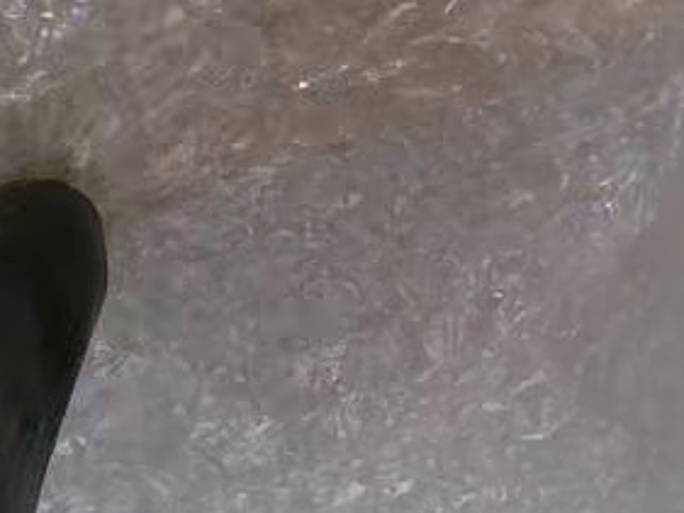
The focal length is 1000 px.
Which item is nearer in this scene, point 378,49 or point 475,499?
point 378,49

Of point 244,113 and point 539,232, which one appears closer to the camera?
point 244,113

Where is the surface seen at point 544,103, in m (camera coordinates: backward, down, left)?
(-0.125, -0.020, -0.026)

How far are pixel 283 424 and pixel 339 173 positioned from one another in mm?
40

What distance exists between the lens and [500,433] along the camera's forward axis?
16.5 centimetres

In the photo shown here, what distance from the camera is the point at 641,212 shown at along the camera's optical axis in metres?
0.150

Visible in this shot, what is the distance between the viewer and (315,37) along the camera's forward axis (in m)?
0.105

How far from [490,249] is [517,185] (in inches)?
0.40

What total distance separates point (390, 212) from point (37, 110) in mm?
46

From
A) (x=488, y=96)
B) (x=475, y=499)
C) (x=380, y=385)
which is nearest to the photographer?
(x=488, y=96)

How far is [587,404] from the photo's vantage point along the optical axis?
0.572 ft

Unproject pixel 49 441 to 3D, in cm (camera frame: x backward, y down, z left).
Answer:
(-9.3, 1.7, 2.7)

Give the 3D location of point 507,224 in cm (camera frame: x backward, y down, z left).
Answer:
(-13.6, -0.5, -2.3)

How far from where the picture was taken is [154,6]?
9.6cm

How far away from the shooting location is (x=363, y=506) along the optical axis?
15.7 cm

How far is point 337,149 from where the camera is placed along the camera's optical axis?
0.114m

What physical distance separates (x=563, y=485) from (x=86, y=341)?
0.366 feet

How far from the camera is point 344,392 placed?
140mm

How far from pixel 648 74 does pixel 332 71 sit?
0.049 metres

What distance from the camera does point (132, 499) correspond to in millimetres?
132

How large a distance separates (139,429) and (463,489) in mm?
66

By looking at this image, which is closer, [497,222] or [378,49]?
[378,49]

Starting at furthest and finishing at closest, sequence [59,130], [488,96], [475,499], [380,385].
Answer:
[475,499]
[380,385]
[488,96]
[59,130]
